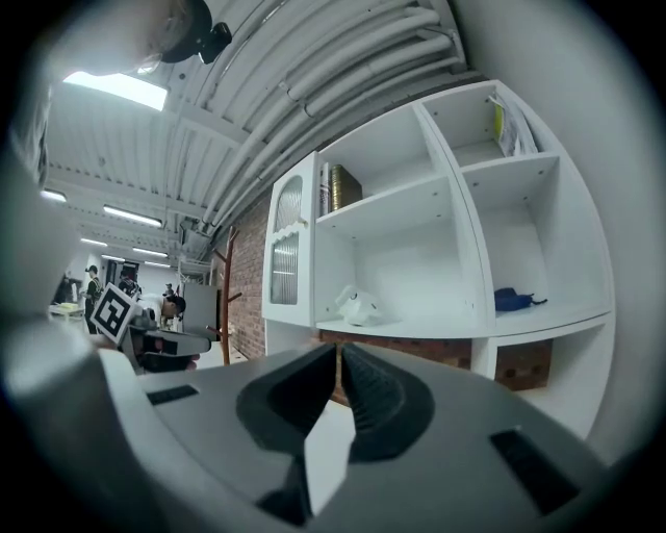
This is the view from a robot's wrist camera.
Prompt: Compare the depth of the spot at (424, 204) and the spot at (442, 225). Which is farther?
Response: The spot at (442, 225)

Prompt: does the spot at (195, 324) sit further than 3 meters away from the lens
Response: No

Prompt: Estimate the camera's range to the spot at (390, 133). Measure in meters.
Response: 0.445 meters

Prompt: If you measured from the camera, would the spot at (269, 244) or the spot at (229, 169) be closer?
Response: The spot at (269, 244)

Prompt: Estimate depth: the spot at (426, 216). Measure in meters.
Response: 0.436 meters

